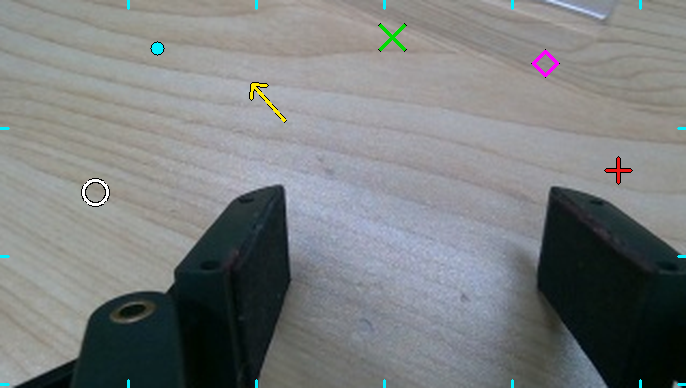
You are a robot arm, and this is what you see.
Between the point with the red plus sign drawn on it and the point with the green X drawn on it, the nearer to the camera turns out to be the point with the red plus sign drawn on it.
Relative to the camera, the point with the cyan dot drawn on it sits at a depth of 6.0 inches.
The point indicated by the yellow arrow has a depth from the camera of 5.6 inches.
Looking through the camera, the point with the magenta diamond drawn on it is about 5.5 inches away.
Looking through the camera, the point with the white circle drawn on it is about 5.0 inches away.
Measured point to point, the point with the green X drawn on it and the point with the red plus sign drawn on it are 3.1 inches apart.
